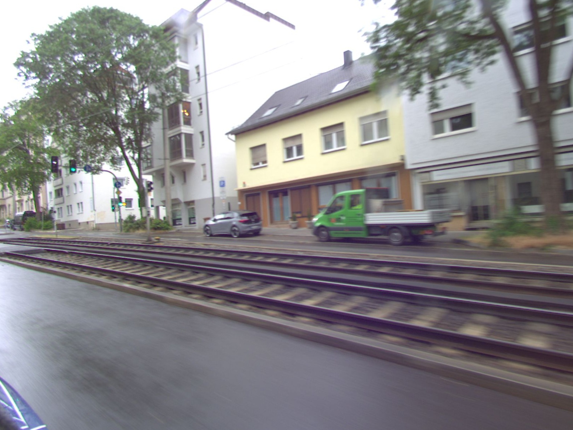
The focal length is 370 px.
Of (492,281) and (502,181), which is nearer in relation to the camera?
(492,281)

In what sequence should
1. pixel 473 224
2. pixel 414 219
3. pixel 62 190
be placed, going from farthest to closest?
pixel 62 190
pixel 473 224
pixel 414 219

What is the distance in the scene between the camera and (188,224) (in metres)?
33.9

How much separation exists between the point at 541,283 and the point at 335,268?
4.07 meters

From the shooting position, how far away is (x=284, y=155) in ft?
82.3

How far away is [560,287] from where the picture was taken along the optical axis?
6.61 meters

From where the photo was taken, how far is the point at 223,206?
25831 millimetres

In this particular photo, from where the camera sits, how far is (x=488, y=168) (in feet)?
52.5

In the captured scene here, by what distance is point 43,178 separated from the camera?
176 ft

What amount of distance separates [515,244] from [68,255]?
1676cm

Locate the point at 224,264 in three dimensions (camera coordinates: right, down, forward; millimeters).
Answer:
(-1681, 1309, 10062)

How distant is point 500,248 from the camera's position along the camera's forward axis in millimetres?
11748

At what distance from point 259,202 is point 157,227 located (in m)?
8.73

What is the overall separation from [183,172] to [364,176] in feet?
62.1

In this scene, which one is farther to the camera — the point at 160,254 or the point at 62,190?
the point at 62,190

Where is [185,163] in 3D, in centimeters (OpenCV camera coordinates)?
(-851, -424, 3143)

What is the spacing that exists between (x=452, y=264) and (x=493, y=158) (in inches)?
372

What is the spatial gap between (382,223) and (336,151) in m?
8.46

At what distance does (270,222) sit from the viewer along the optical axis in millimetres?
26068

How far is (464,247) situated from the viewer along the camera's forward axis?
1320 centimetres

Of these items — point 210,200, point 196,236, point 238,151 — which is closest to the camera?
point 196,236

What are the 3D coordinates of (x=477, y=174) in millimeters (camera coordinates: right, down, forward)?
(8640, -1771, 16323)

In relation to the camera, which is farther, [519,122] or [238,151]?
[238,151]
